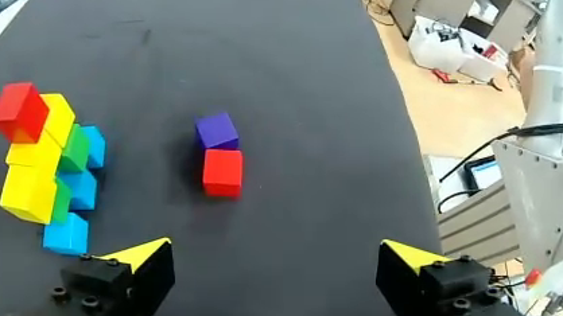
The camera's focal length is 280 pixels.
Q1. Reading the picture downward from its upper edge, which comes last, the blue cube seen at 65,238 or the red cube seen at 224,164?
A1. the blue cube

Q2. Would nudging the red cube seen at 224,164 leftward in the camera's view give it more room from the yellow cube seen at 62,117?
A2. no

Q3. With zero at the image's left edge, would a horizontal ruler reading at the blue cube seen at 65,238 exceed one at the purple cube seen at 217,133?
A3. no

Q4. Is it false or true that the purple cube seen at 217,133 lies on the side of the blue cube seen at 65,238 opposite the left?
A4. true

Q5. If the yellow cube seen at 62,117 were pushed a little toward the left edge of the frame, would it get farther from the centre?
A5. yes

